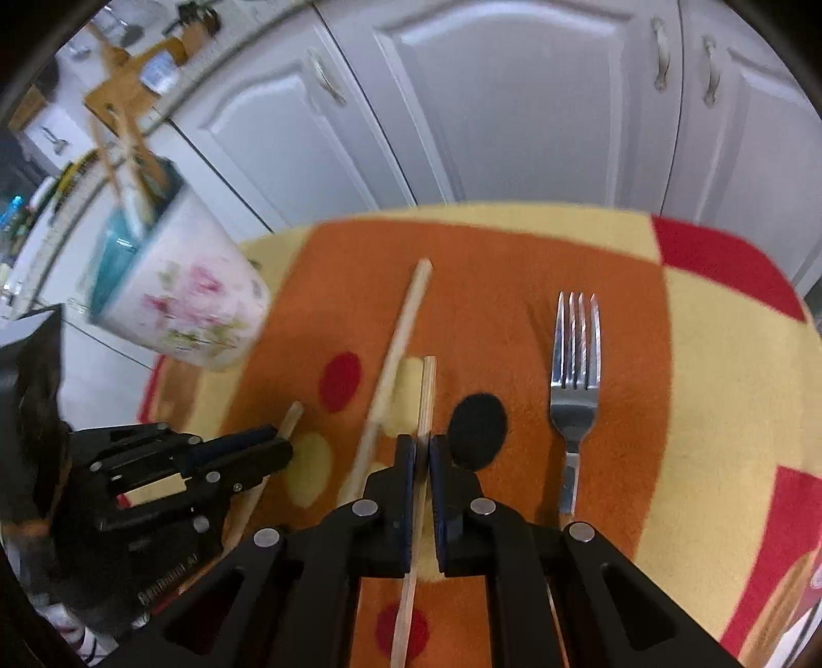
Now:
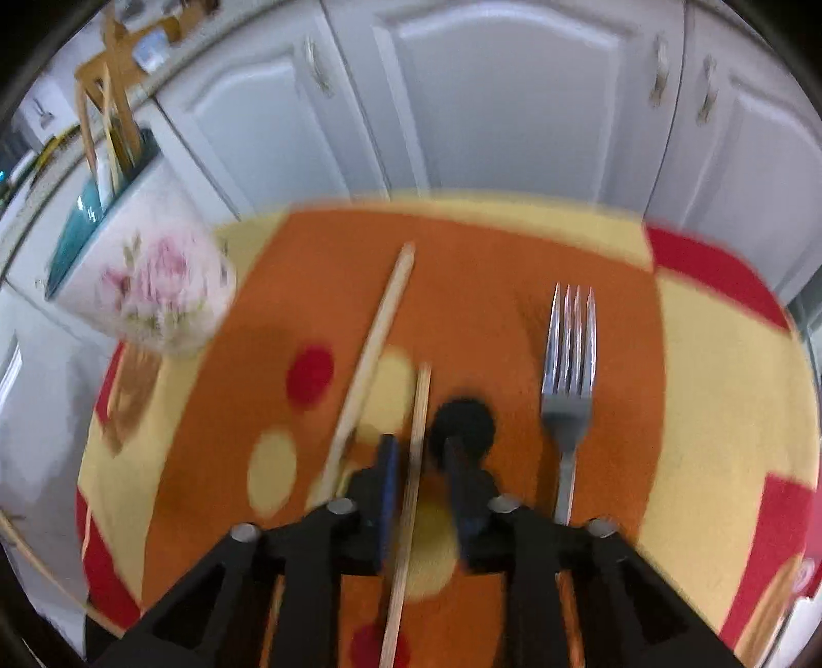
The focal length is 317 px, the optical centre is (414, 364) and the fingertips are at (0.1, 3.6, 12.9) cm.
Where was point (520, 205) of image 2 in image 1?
[530, 207]
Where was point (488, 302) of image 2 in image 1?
[501, 304]
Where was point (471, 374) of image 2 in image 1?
[485, 374]
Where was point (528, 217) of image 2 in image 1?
[537, 218]
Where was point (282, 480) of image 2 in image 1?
[317, 481]
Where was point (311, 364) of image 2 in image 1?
[341, 371]
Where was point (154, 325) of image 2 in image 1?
[194, 340]
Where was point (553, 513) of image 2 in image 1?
[558, 508]
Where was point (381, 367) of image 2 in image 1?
[405, 371]
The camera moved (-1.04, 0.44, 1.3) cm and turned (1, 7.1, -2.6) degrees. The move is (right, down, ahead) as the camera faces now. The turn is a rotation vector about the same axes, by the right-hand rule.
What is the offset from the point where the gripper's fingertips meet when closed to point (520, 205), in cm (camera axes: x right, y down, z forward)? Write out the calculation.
Same point in image 1: (530, 207)
Lens distortion: too large to triangulate
Depth ≈ 17.3 cm
Right of the camera ≈ 6.7 cm
Down from the camera ≈ -10.0 cm
Offset = (right, down, depth) - fingertips = (6.7, -10.0, 17.3) - (0.1, 3.6, 12.9) = (6.6, -13.6, 4.4) cm
Between the fingers? no
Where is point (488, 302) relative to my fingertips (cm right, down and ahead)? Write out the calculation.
Same point in image 1: (501, 304)
Lens distortion: small
Without the rotation = (501, 304) rotated by (-1, -7.1, 2.6) degrees = (462, 314)
Disparity in x = 462 - 488 = -26 px
Pixels from centre = 462 - 414 = 48 px
Depth = (focal length · move right - pixels from centre · move ahead) / disparity = (317 · (-1.04) - 48 · 1.3) / (-26) = (-329.68 - 62.4) / (-26) = -392.08 / (-26) = 15.1 cm
Right of the camera ≈ 3.7 cm
Down from the camera ≈ -3.1 cm
Offset = (right, down, depth) - fingertips = (3.7, -3.1, 15.1) - (0.1, 3.6, 12.9) = (3.6, -6.7, 2.2) cm
Between the fingers? no
